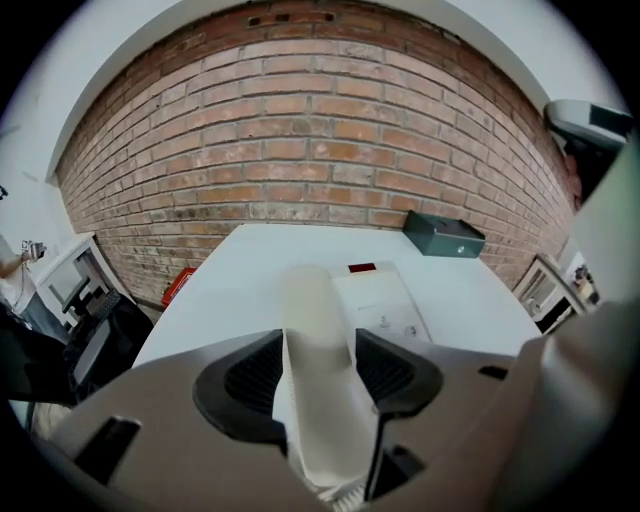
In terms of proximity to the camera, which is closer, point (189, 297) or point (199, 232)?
point (189, 297)

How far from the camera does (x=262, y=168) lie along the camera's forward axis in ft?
1.212

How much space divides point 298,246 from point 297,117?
0.331 meters

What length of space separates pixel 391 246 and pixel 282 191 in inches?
13.67

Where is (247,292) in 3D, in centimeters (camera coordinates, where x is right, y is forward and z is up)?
(-12.7, 24.5, -6.4)

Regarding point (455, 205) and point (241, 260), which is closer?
point (241, 260)

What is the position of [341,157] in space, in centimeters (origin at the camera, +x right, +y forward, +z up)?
(5.6, 35.7, 26.1)

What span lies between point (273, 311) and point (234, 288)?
0.305 feet

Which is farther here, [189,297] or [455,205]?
[455,205]

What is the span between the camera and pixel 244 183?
39.1 centimetres

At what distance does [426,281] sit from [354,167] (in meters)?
0.337

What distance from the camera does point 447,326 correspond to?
196 mm

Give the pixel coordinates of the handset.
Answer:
(318,329)

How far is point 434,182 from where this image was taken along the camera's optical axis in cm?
37.9

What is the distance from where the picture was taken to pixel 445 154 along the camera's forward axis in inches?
12.81

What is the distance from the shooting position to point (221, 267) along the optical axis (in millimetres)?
292

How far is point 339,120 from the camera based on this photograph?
0.301 metres

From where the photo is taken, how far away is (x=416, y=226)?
0.399m
